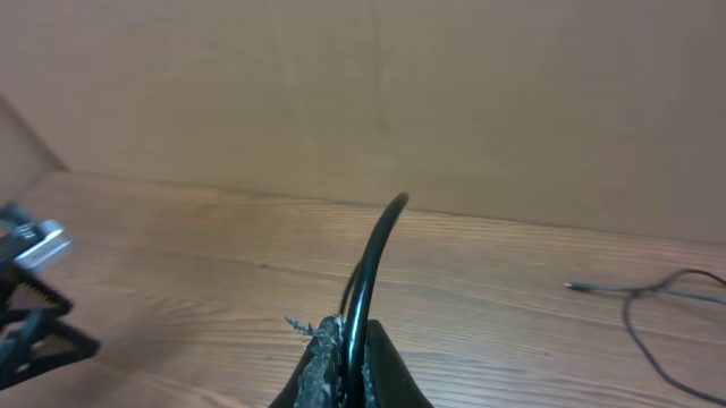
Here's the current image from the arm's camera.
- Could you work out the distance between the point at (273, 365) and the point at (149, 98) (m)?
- About 0.521 m apart.
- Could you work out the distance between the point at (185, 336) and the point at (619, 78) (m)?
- About 0.700 m apart.
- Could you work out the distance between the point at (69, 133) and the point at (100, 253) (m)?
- About 0.304 m apart.
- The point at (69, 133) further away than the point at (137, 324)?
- yes
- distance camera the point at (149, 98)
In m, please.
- That's 0.670 m.
